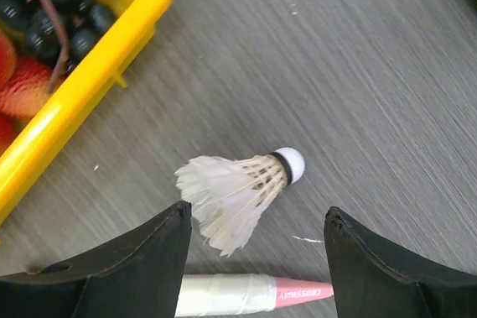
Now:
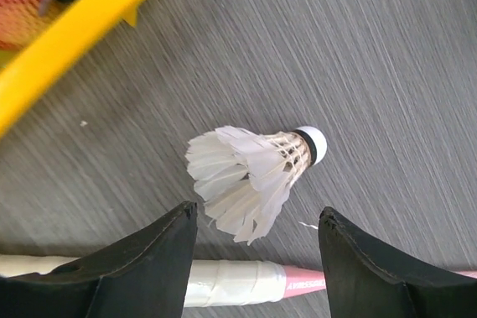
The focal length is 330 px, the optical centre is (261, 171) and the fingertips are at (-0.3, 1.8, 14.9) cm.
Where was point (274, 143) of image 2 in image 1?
[246, 165]
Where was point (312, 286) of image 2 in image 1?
[309, 295]
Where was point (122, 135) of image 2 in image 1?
[127, 173]
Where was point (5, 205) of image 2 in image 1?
[42, 237]
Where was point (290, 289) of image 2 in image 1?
[283, 298]
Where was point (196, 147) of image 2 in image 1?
[184, 176]
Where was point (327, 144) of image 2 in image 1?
[308, 162]
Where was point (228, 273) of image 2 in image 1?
[220, 285]
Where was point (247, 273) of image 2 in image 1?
[239, 284]
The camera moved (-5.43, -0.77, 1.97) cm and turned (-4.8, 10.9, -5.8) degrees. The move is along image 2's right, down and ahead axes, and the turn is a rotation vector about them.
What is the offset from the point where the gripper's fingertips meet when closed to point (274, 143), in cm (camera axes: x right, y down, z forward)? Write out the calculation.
Match in image 1: (246, 165)
Lens distortion: small
With the camera's turn undone = (246, 165) rotated by (4.8, -10.9, 5.8) degrees = (184, 132)
Shift in x = 184 - 274 = -90 px
Pixels from centre = 184 - 261 = -77 px
Depth = (focal length * move right - pixels from centre * move ahead) / shift = (330 * (-5.43) - (-77) * 1.97) / (-90) = (-1791.9 - (-151.69)) / (-90) = -1640.21 / (-90) = 18.2 cm
Right of the camera = (x - centre x) * depth / focal length = (274 - 261) * 18.2 / 330 = 0.7 cm
Down from the camera = (y - centre y) * depth / focal length = (143 - 171) * 18.2 / 330 = -1.5 cm
From the fingertips = (right, down, depth) - fingertips = (0.7, -1.5, 18.2) - (-0.3, 1.8, 14.9) = (1.0, -3.3, 3.3) cm
Between the fingers? no
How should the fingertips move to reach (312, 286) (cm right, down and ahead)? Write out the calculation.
Match in image 1: (309, 295)
Lens distortion: small
With the camera's turn undone = (309, 295) rotated by (4.8, -10.9, 5.8) degrees = (235, 265)
Shift in x = 235 - 312 = -77 px
Pixels from centre = 235 - 261 = -26 px
Depth = (focal length * move right - pixels from centre * move ahead) / shift = (330 * (-5.43) - (-26) * 1.97) / (-77) = (-1791.9 - (-51.22)) / (-77) = -1740.68 / (-77) = 22.6 cm
Right of the camera = (x - centre x) * depth / focal length = (312 - 261) * 22.6 / 330 = 3.5 cm
Down from the camera = (y - centre y) * depth / focal length = (286 - 171) * 22.6 / 330 = 7.9 cm
From the fingertips = (right, down, depth) - fingertips = (3.5, 7.9, 22.6) - (-0.3, 1.8, 14.9) = (3.8, 6.1, 7.7) cm
Between the fingers? no
